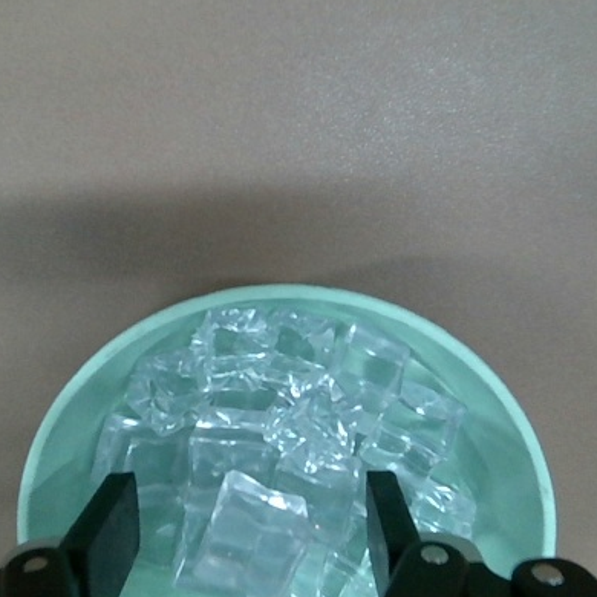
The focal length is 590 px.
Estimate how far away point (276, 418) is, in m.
0.177
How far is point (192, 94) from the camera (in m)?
0.179
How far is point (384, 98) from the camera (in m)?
0.179
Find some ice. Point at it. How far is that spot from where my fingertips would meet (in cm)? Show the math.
Where the fingertips would meet: at (250, 498), depth ≈ 16.4 cm
Ice: at (247, 559), depth ≈ 18.4 cm
Forward = object depth - fingertip depth = 18.4 - 16.4 = 2.0 cm
Right of the fingertips ≈ -0.2 cm
Down from the fingertips ≈ 2.7 cm
Distance = √(forward² + right² + down²) = √(2.0² + (-0.2)² + 2.7²) = 3.4 cm
